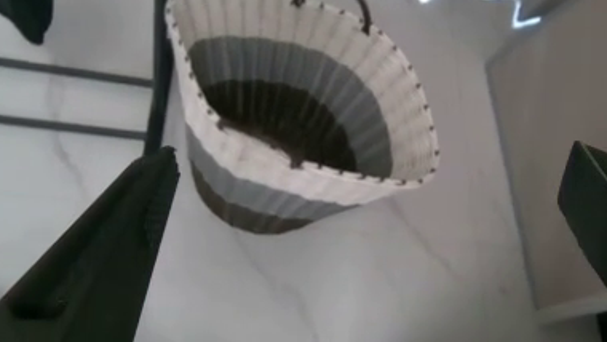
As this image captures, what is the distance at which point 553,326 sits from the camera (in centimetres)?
132.2

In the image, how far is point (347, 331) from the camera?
1.18m

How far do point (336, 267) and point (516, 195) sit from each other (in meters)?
0.59

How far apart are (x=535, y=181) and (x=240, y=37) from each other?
0.89 metres

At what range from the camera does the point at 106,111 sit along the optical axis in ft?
3.99

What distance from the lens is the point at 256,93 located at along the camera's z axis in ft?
3.88

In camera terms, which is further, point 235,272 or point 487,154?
point 487,154

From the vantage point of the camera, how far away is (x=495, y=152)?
1497 mm

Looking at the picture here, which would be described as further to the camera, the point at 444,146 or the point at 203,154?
the point at 444,146

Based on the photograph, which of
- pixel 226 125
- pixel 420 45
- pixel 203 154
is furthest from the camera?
pixel 420 45

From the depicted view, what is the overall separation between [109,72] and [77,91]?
0.09 meters

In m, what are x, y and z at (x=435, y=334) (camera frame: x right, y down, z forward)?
(0.322, 0.399, 1.231)

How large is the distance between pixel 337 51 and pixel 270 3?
16.4 cm

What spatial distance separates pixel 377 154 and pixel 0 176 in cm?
79.1

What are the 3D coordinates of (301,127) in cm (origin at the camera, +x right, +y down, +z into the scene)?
(-0.4, -10.4, 122.5)

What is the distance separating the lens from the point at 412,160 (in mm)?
947

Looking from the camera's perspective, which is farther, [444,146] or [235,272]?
[444,146]

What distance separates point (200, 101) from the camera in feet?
2.64

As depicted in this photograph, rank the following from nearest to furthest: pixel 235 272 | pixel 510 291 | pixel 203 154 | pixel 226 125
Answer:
1. pixel 226 125
2. pixel 203 154
3. pixel 235 272
4. pixel 510 291

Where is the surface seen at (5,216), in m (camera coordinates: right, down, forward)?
(-0.608, 0.093, 1.076)

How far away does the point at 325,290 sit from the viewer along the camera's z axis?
1.20 meters

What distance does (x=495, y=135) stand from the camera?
4.992ft

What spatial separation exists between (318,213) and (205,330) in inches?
13.94
